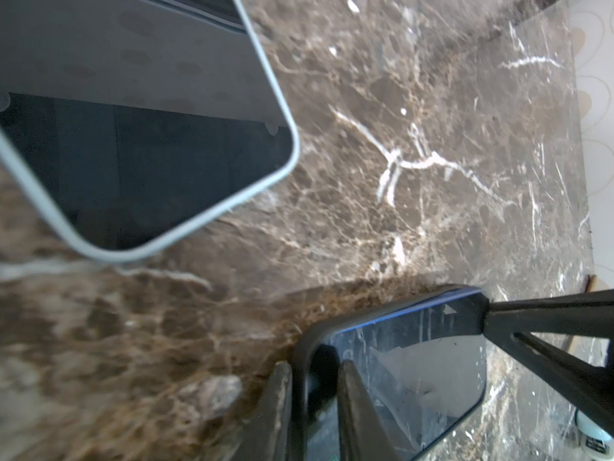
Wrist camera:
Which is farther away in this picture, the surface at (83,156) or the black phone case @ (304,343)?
The black phone case @ (304,343)
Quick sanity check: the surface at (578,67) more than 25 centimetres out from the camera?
Yes
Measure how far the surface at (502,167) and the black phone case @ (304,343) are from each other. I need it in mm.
238 millimetres
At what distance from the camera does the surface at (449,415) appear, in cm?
15.2 centimetres
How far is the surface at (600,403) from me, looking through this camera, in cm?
12.7 centimetres
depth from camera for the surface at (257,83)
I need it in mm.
89 millimetres
